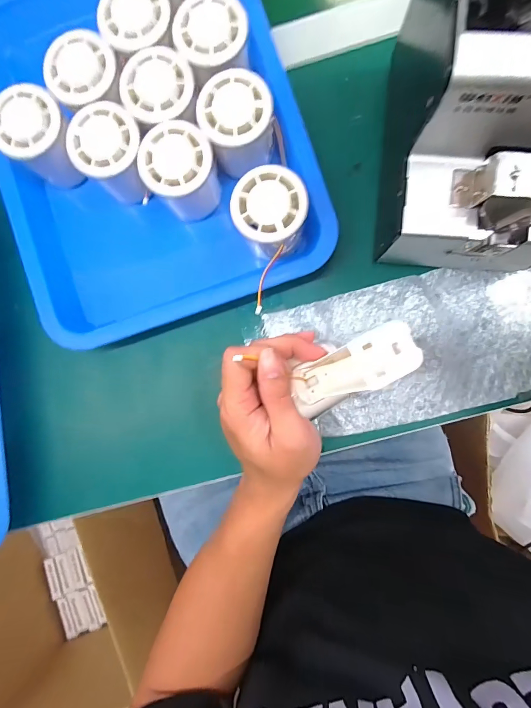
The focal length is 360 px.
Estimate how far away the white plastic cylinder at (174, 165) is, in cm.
30.4
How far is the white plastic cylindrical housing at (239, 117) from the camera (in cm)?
29.4
